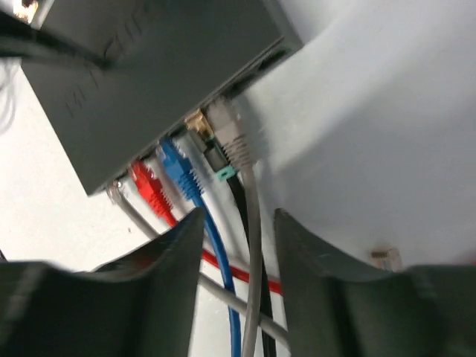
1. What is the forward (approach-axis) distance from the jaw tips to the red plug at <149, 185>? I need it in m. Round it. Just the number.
0.03
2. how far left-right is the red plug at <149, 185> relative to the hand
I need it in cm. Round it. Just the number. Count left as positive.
5
